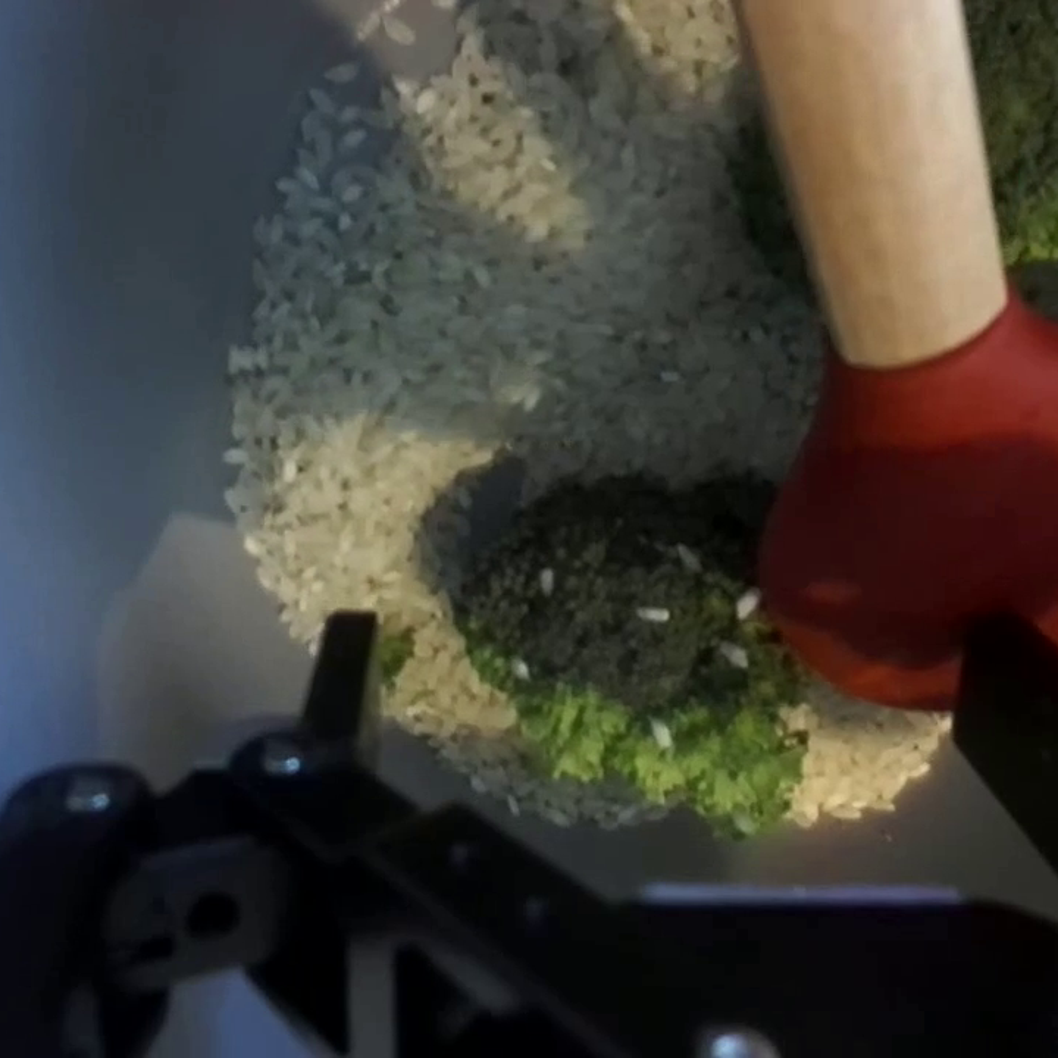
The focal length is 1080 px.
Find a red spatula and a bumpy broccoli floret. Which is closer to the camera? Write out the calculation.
Red spatula: pixel (999, 487), depth: about 13.5 cm
Bumpy broccoli floret: pixel (647, 681), depth: about 17.2 cm
Compare the depths: 13.5 < 17.2
Closer to the camera: red spatula
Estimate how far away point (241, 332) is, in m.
0.183
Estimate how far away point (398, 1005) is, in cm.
10.0
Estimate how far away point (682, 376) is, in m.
0.189
